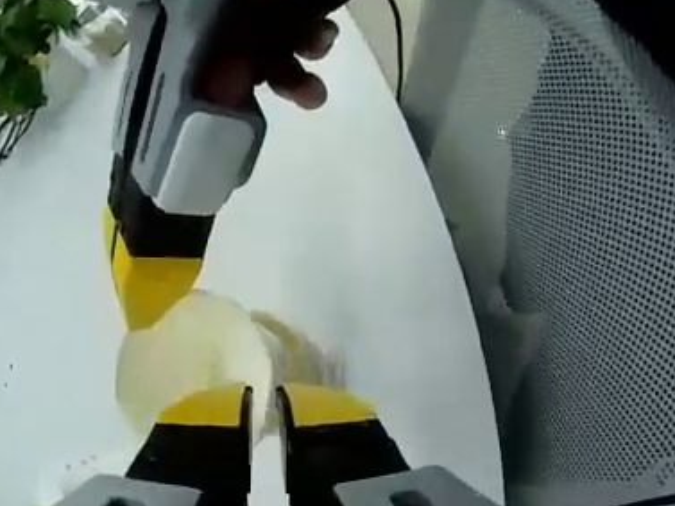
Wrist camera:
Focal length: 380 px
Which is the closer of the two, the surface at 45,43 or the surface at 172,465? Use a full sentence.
Of the surface at 45,43 and the surface at 172,465, the lower depth value goes to the surface at 172,465.

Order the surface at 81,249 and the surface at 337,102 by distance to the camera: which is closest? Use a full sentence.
Out of the surface at 81,249 and the surface at 337,102, closest to the camera is the surface at 337,102.

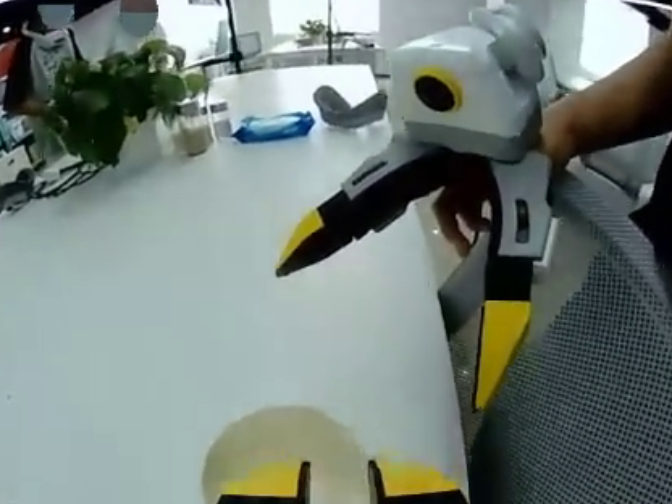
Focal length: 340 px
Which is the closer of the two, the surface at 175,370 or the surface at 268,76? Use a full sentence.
Of the surface at 175,370 and the surface at 268,76, the lower depth value goes to the surface at 175,370.

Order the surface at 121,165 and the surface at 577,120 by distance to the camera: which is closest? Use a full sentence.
Out of the surface at 121,165 and the surface at 577,120, closest to the camera is the surface at 577,120.

